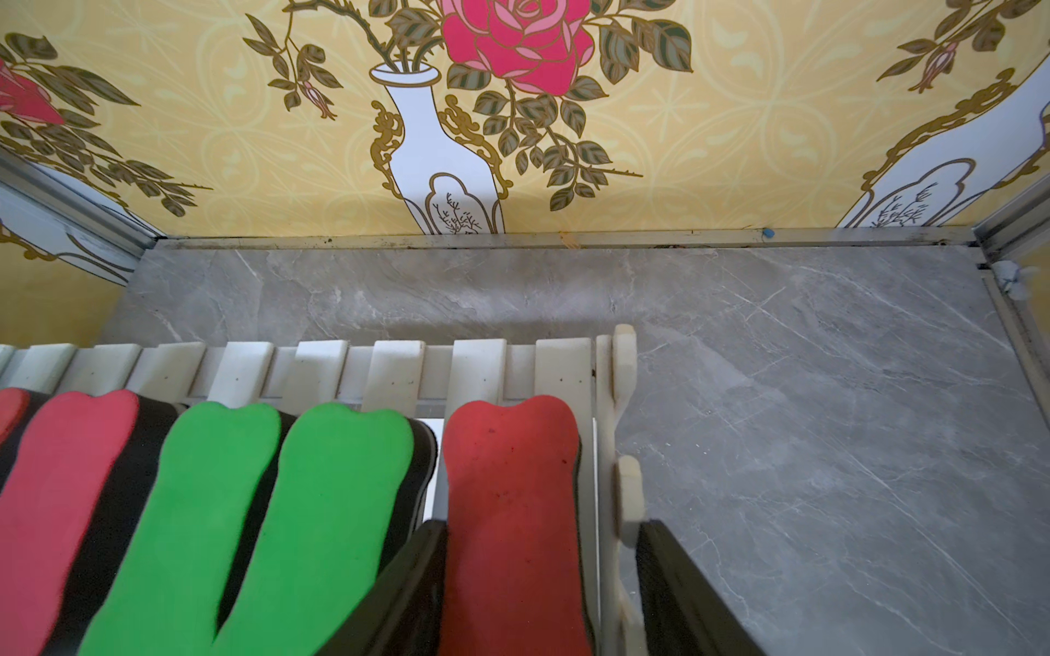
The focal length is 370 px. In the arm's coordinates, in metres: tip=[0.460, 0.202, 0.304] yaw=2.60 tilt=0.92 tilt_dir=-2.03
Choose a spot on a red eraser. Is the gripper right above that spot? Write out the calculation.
Red eraser: pixel (510, 512)
Spot straight below the gripper: (537, 540)
Offset right in the picture ~ -0.005 m
Offset up in the picture ~ 0.006 m
Picture right, in the arm's axes = (cos(yaw), sin(yaw)) = (cos(2.60), sin(2.60)) = (-0.857, 0.516)
Picture up, in the arm's axes = (-sin(yaw), cos(yaw)) = (-0.516, -0.857)
Move = offset right * picture right + offset up * picture up = -0.005 * (-0.857, 0.516) + 0.006 * (-0.516, -0.857) = (0.001, -0.008) m
Target = tip + move = (0.460, 0.202) + (0.001, -0.008) = (0.461, 0.194) m
Length of the move = sqrt(0.001**2 + (-0.008)**2) = 0.008 m
Lined up (within 0.02 m)? 0.008 < 0.02, so yes
